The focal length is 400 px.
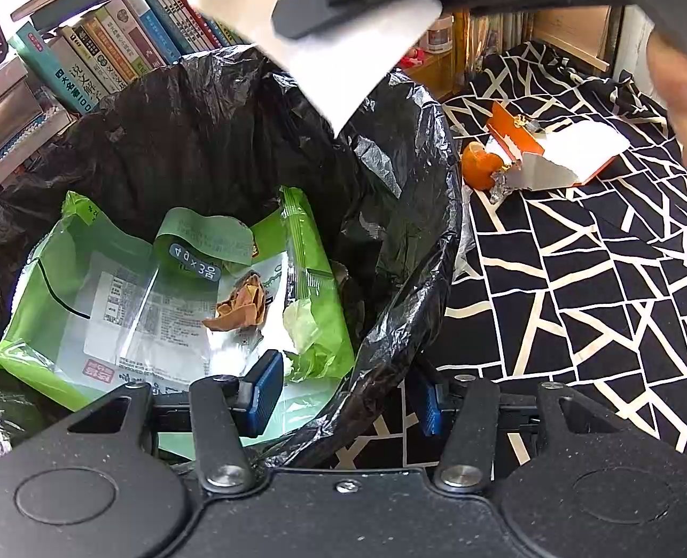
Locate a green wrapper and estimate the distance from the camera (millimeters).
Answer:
(136, 301), 277 millimeters

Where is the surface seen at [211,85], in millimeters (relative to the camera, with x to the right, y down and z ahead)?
(-89, -130, 242)

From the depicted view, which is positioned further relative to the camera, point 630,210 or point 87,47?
point 630,210

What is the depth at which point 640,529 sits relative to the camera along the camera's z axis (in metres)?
0.041

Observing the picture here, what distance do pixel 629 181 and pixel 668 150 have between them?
0.463 ft

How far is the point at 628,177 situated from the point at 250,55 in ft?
1.577

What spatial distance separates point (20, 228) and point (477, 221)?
423 mm

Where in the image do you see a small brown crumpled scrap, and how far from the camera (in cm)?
(240, 307), 29.1 cm

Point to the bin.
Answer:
[403,227]

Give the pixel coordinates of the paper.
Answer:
(350,61)

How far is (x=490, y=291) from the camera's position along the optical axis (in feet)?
1.205

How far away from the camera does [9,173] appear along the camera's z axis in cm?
23.5

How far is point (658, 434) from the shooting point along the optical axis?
0.254 metres

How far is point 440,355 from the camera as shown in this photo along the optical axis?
337 mm

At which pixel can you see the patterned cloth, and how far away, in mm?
[617,275], 352 mm

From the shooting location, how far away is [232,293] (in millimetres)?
318

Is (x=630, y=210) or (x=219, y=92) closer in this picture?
(x=219, y=92)

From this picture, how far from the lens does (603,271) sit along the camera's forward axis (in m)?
0.358

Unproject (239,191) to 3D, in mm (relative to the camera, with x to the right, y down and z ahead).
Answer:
(-80, -67, 304)

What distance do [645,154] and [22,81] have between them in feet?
2.400

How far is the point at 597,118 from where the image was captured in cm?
50.2

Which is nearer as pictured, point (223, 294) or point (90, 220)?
point (90, 220)
